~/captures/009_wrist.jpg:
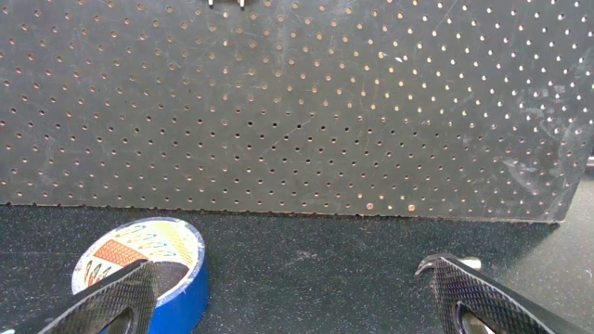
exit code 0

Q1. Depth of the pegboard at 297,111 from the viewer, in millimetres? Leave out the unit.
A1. 313

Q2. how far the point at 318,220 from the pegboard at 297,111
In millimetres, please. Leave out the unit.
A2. 127

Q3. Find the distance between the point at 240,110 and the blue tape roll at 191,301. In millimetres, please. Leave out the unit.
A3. 182

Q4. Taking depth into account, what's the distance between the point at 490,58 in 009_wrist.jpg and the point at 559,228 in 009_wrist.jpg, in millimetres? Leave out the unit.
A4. 239

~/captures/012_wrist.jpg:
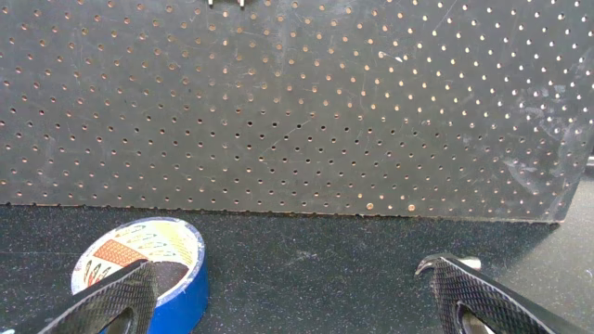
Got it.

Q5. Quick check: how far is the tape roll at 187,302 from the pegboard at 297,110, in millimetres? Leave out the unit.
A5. 200

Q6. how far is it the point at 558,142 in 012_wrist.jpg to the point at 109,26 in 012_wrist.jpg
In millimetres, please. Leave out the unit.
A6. 490

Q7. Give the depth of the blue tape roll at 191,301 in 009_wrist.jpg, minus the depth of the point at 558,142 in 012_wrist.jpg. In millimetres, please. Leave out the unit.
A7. -130

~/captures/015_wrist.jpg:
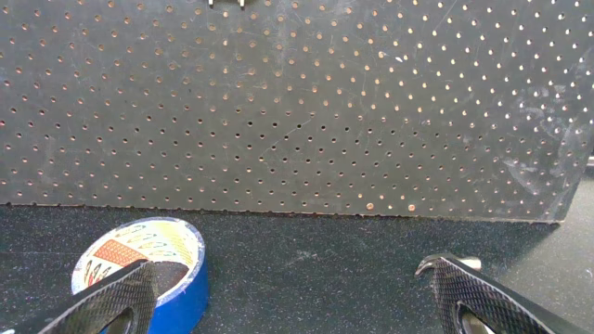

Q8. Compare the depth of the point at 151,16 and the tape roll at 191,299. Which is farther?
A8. point at 151,16

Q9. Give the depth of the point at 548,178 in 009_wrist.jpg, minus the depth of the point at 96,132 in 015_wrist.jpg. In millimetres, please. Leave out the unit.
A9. 54

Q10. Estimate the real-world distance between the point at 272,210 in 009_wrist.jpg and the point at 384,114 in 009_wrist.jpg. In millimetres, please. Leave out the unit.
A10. 163

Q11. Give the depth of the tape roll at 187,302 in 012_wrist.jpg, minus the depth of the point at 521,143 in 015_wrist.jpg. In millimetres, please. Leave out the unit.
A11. -132

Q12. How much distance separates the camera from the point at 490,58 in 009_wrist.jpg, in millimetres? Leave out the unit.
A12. 312

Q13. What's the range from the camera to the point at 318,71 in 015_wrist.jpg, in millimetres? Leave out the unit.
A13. 301

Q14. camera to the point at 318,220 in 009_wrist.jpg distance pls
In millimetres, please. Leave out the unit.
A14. 352

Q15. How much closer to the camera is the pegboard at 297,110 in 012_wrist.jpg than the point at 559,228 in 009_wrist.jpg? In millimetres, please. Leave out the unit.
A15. 65

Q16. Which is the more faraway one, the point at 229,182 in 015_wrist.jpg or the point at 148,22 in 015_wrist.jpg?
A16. point at 229,182 in 015_wrist.jpg

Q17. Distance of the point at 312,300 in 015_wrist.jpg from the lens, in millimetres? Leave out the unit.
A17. 260

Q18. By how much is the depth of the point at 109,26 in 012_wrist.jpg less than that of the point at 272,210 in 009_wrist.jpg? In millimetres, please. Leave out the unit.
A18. 74

